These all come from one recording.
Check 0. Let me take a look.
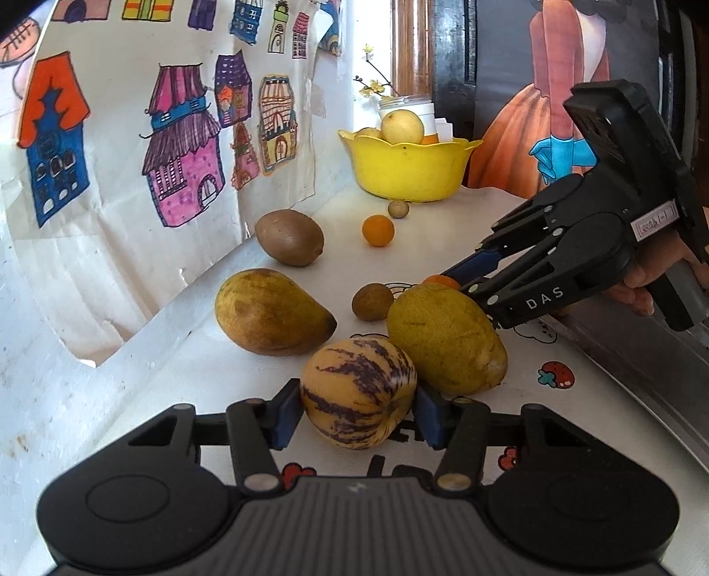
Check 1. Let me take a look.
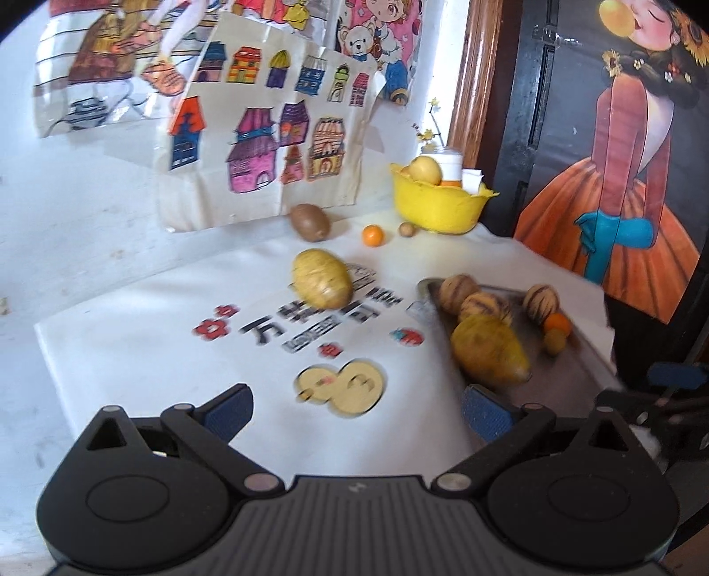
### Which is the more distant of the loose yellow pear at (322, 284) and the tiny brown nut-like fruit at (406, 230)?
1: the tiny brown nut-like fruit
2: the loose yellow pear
1

